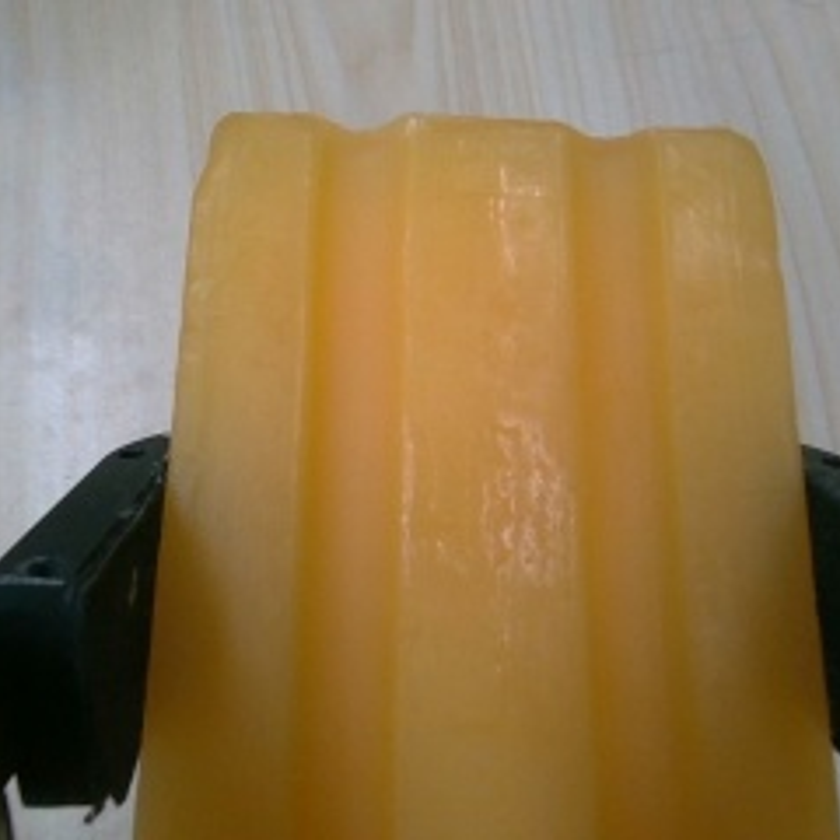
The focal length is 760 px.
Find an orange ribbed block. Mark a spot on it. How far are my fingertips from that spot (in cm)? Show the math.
Where the fingertips would meet: pixel (453, 478), depth: about 11.2 cm
Orange ribbed block: pixel (484, 628), depth: about 7.6 cm
Ahead = object depth - fingertip depth = 7.6 - 11.2 = -3.6 cm
Right of the fingertips: about 0.0 cm
Down from the fingertips: about 1.2 cm
Total distance = sqrt(ahead^2 + right^2 + down^2) = sqrt((-3.6)^2 + 0.0^2 + 1.2^2) = 3.8 cm
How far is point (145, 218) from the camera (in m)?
0.217
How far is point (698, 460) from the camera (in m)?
0.080
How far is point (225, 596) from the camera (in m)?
0.078
